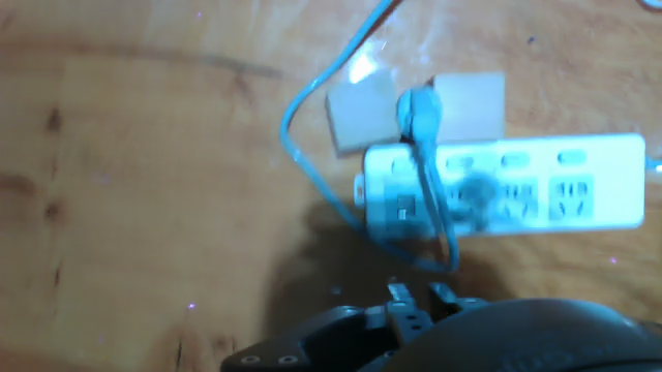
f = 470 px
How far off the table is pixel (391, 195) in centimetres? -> Around 2.9 centimetres
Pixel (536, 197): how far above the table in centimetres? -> Around 3.1 centimetres
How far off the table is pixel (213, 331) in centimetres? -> Around 0.0 centimetres
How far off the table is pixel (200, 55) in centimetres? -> Around 0.0 centimetres
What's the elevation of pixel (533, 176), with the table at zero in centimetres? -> Around 3.2 centimetres
